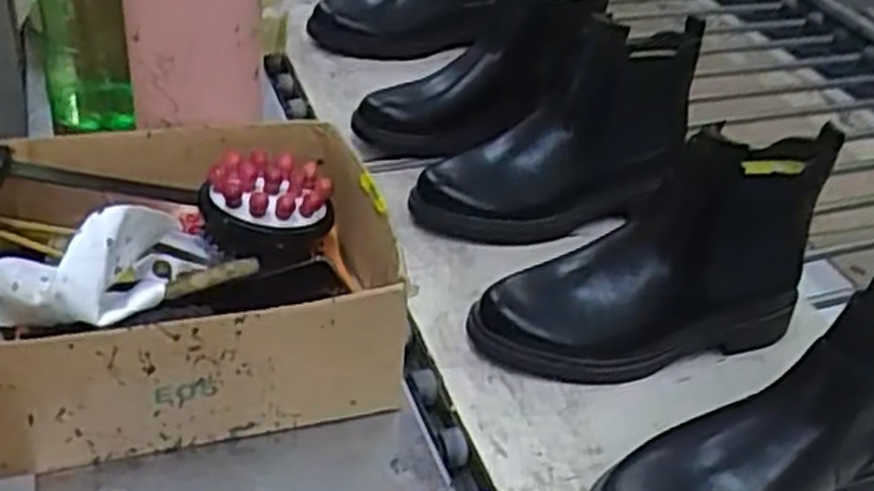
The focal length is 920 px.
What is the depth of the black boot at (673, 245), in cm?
67.7
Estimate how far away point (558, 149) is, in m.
0.76
